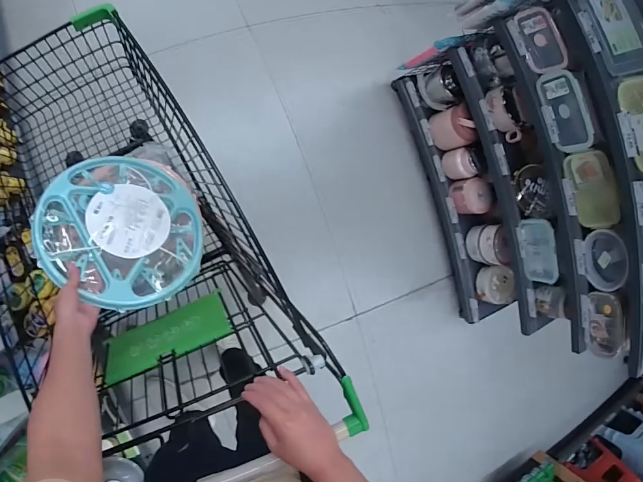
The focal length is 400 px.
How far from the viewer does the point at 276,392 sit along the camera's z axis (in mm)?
494

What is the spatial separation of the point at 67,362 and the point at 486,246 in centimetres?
138.4

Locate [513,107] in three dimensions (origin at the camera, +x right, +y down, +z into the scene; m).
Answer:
(0.627, -0.442, 1.136)

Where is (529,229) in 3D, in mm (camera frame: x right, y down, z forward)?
(692, -63, 1197)

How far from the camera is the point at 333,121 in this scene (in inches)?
58.76

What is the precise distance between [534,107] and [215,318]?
100.6cm

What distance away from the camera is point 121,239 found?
0.685m

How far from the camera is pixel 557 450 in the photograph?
205.3cm

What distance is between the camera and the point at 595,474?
1.643 meters

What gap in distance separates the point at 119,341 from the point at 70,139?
51.9cm

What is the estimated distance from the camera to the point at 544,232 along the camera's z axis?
113.7cm

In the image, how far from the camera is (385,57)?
1.539m

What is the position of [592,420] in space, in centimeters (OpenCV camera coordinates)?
(202.1, 111.3, 216.7)

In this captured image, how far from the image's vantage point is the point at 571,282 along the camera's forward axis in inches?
40.40

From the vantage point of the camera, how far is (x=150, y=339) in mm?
716

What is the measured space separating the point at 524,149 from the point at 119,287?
4.452 ft
